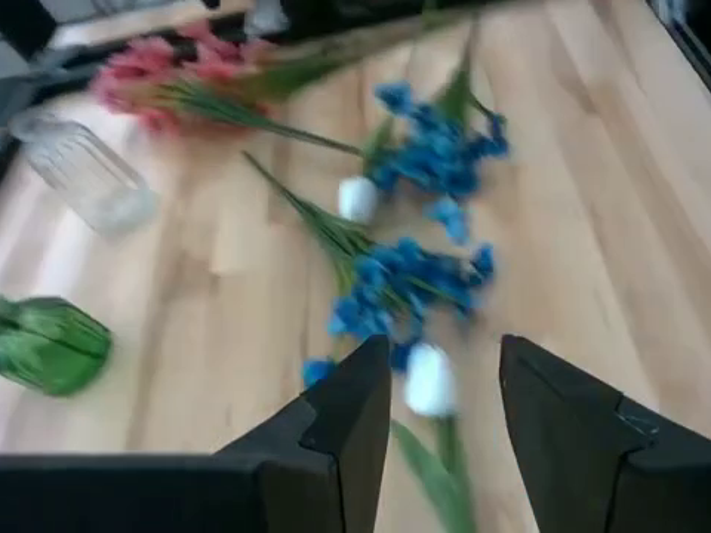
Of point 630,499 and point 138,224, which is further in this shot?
point 138,224

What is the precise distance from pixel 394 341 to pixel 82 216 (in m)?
0.32

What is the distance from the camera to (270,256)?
16.22 inches

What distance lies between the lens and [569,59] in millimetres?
456

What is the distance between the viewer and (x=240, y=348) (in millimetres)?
369

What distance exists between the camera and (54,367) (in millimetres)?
363

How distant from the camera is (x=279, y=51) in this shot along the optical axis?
580 millimetres

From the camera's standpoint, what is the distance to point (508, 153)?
40.9 cm

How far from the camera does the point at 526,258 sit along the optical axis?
0.35 metres

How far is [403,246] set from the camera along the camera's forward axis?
340 millimetres

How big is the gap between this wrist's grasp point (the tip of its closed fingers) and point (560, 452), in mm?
39

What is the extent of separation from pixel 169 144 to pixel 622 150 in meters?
0.45

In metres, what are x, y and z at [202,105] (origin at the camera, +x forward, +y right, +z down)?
(0.497, -0.152, -0.161)

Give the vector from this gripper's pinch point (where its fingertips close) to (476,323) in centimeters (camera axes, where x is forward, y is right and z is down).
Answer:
(22.2, 6.4, 2.0)

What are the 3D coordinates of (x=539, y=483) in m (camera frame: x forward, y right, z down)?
(0.079, 0.032, 0.037)

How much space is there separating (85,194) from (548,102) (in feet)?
1.39

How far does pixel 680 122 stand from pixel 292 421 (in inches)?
17.58

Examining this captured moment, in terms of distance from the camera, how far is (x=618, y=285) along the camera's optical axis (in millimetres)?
316

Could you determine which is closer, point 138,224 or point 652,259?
point 652,259

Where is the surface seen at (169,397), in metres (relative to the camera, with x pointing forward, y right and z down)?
(0.361, -0.134, 0.095)

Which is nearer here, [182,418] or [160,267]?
[182,418]

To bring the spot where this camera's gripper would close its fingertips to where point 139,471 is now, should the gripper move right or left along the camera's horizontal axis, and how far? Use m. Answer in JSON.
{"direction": "left", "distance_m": 0.037}

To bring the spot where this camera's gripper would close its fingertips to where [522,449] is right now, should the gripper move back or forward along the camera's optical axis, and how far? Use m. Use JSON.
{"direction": "back", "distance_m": 0.020}

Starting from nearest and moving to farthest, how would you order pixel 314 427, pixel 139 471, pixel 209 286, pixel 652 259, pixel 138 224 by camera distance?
pixel 139 471 < pixel 314 427 < pixel 652 259 < pixel 209 286 < pixel 138 224

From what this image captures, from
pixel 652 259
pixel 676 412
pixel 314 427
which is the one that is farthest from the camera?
pixel 652 259

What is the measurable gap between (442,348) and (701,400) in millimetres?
160

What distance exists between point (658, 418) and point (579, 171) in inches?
14.18
